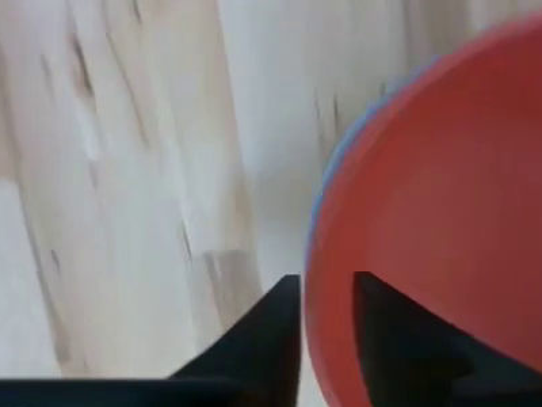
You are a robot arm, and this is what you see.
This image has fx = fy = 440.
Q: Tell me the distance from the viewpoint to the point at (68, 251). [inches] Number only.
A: 10.2
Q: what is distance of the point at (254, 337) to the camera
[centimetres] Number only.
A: 7.1
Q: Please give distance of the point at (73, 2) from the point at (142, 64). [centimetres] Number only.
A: 5.0
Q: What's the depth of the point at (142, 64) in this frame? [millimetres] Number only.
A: 244
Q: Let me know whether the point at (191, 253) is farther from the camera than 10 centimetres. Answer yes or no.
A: Yes.
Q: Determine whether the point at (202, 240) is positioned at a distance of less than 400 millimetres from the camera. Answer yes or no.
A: Yes.
